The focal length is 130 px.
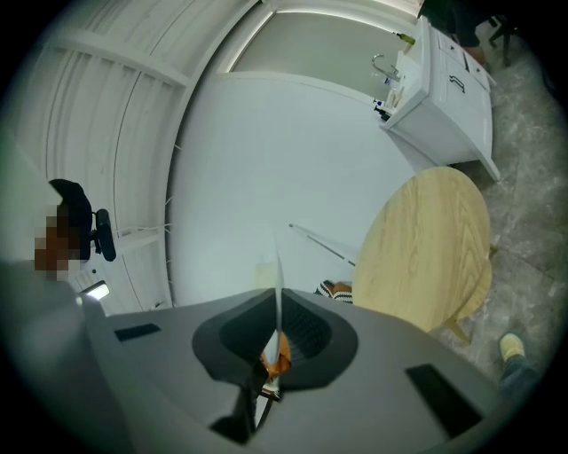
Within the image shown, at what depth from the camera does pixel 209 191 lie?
1185 mm

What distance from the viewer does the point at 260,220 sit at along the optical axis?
44.04 inches

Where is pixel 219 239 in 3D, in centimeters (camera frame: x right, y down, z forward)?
(-67.9, 16.0, 129.0)

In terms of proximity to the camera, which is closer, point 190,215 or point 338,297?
point 338,297

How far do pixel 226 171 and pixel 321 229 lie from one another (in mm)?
945

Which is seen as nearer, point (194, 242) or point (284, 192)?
point (284, 192)

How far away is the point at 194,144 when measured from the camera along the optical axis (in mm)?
1099

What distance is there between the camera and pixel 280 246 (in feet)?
3.709

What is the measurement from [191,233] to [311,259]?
4.496 ft

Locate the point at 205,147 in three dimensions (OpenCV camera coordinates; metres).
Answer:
(-0.775, -0.740, 1.078)

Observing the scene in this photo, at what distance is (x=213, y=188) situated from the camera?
3.820 ft

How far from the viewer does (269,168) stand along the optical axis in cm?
98.1

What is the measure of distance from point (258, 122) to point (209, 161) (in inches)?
22.94

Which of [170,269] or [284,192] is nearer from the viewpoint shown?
[284,192]

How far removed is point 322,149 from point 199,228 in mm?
1422

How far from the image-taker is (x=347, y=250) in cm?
99.1

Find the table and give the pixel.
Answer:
(427, 257)

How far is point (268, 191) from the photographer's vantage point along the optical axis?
103.6cm
